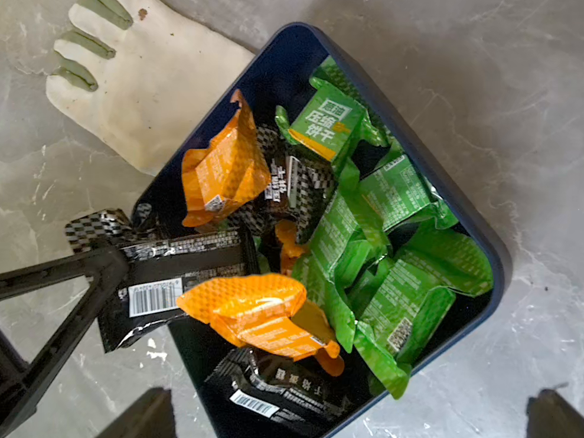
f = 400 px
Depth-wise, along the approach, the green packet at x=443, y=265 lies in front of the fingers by 107 mm.
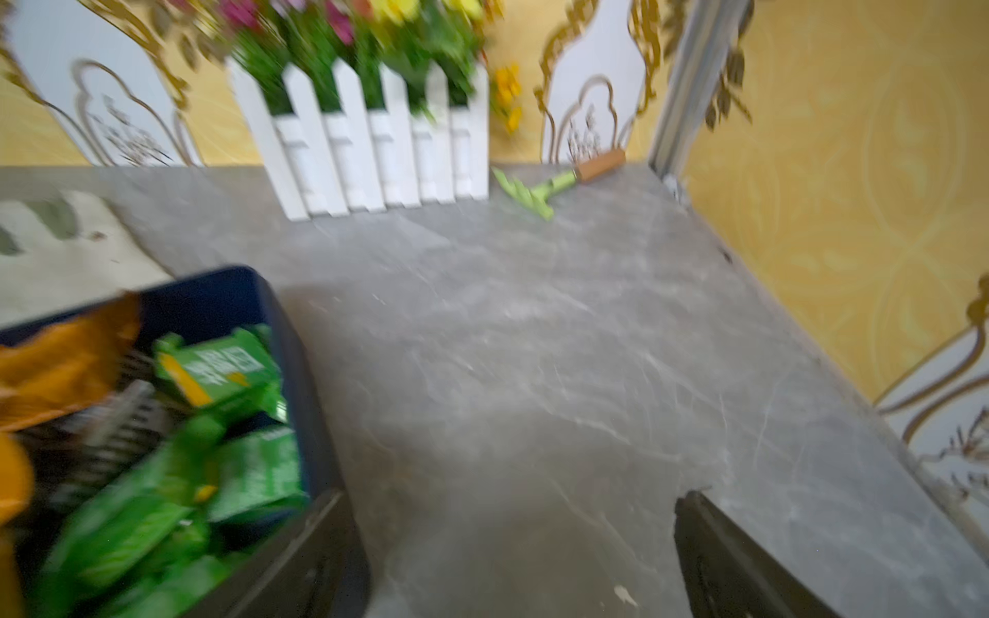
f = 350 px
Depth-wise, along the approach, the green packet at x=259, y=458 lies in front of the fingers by 56 mm.
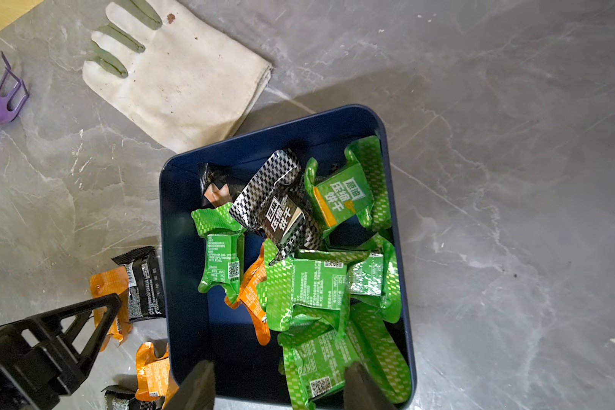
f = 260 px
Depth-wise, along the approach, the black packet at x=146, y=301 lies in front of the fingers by 158 mm.
